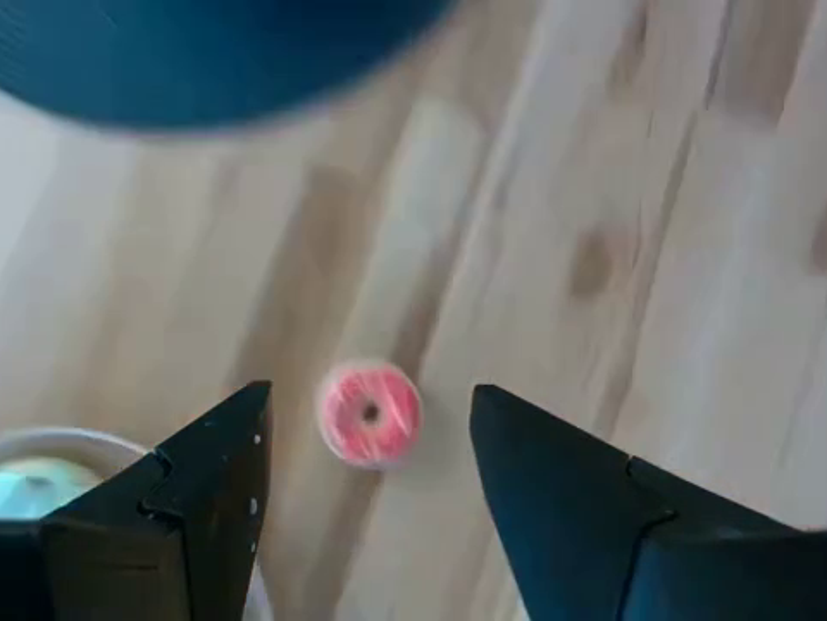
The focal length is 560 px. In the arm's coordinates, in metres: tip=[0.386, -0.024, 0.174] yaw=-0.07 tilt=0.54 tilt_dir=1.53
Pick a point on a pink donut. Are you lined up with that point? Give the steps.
Pink donut: at (369, 402)
Spot straight below the gripper: (362, 417)
Error right in the image ≈ 0.004 m
Error up in the image ≈ 0.007 m
Image right, in the arm's axes = (cos(yaw), sin(yaw)) = (cos(-0.07), sin(-0.07)) = (0.998, -0.070)
Image up, in the arm's axes = (-sin(yaw), cos(yaw)) = (0.070, 0.998)
Move = error right · image right + error up · image up = 0.004 · (0.998, -0.070) + 0.007 · (0.070, 0.998) = (0.004, 0.007) m
New position = tip + move = (0.386, -0.024) + (0.004, 0.007) = (0.390, -0.017) m
Distance to move = √(0.004² + 0.007²) = 0.008 m
Lined up (within 0.02 m)? 0.008 < 0.02, so yes
